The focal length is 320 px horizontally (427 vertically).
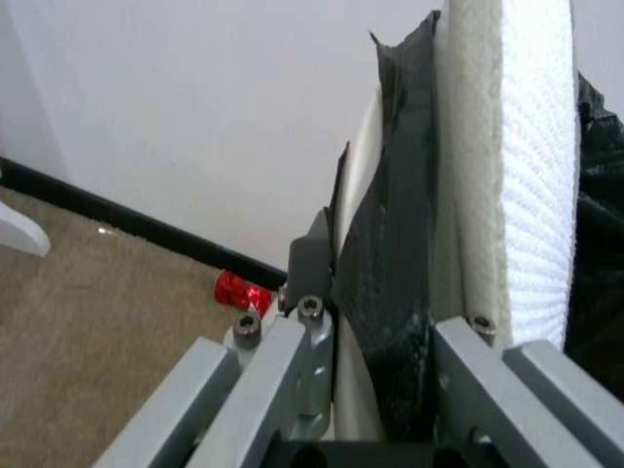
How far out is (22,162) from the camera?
2.181 feet

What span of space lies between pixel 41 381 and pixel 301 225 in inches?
20.39

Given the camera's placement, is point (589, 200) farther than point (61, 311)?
No

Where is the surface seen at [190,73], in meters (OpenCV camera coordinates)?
(-0.220, -0.219, 0.583)

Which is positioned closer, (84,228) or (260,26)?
(260,26)

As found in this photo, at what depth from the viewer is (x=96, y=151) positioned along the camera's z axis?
65.4 cm

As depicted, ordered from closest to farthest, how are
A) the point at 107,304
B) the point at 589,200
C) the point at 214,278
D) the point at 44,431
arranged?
the point at 589,200 < the point at 44,431 < the point at 107,304 < the point at 214,278

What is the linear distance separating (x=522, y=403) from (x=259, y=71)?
1.936ft

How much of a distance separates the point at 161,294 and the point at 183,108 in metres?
0.303

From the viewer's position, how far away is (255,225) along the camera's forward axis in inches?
29.84

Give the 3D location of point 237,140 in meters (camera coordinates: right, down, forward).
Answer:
(-0.150, -0.141, 0.648)

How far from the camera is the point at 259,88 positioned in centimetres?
59.8

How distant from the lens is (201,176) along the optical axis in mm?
688

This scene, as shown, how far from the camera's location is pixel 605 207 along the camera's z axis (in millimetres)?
171

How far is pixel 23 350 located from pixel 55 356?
0.046 metres

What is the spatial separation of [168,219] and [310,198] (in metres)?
0.334

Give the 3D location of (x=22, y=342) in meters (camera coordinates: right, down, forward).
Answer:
(-0.491, 0.140, 0.541)

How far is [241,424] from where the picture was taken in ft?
0.204

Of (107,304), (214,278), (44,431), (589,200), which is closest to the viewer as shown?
(589,200)

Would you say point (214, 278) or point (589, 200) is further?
point (214, 278)

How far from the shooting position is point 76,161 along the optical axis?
2.182ft

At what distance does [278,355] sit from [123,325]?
2.190ft

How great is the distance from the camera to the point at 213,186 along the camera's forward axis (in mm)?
701
